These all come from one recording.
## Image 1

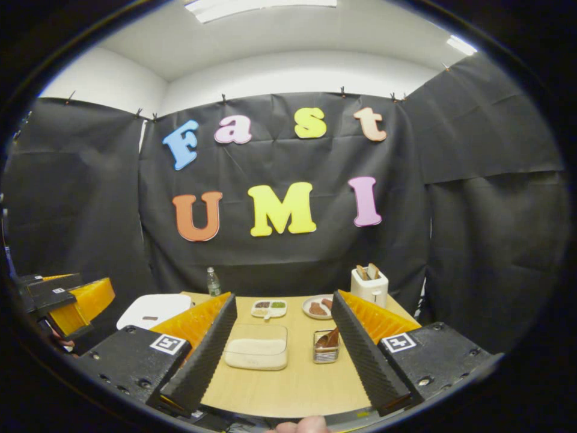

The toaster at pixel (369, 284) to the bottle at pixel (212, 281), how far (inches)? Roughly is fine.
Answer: 27 inches
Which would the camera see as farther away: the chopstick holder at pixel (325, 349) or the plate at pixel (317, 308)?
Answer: the plate
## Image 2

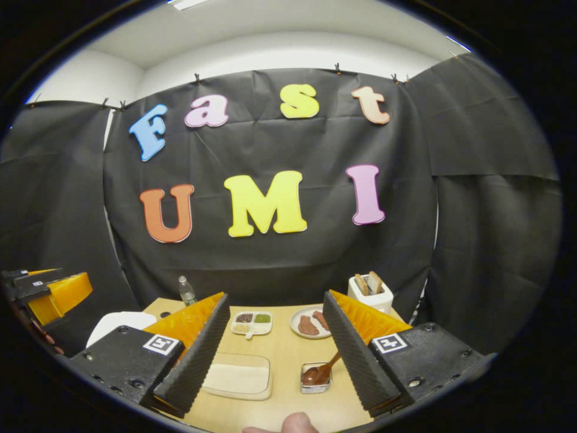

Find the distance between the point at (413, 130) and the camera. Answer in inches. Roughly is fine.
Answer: 32 inches
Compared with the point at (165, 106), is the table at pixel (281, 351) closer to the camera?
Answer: yes
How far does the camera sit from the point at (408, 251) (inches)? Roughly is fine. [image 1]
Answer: 38 inches
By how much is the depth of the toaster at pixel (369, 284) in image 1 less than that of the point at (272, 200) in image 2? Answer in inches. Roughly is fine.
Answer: 7 inches
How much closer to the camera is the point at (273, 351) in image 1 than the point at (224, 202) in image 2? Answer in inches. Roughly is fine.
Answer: 14 inches
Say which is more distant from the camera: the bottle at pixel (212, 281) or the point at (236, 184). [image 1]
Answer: the point at (236, 184)
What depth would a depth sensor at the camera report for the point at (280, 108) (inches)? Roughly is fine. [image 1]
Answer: 41 inches
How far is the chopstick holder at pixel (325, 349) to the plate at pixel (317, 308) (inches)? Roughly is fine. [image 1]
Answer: 13 inches
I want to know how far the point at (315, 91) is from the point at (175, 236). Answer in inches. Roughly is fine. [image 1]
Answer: 55 inches
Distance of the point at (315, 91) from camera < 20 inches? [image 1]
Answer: no
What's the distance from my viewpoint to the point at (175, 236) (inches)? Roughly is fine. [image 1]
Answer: 38 inches
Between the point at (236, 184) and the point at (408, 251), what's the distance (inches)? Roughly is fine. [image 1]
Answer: 43 inches
